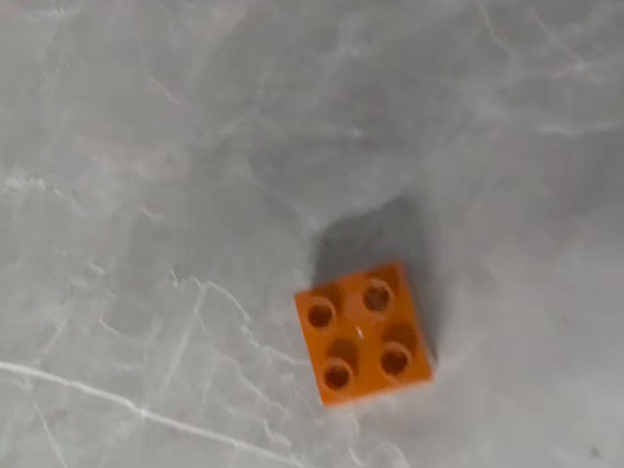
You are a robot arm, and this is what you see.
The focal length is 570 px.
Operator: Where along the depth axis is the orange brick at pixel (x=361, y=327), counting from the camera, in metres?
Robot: Its depth is about 0.16 metres.
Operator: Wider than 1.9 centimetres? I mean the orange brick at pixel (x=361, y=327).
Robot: yes
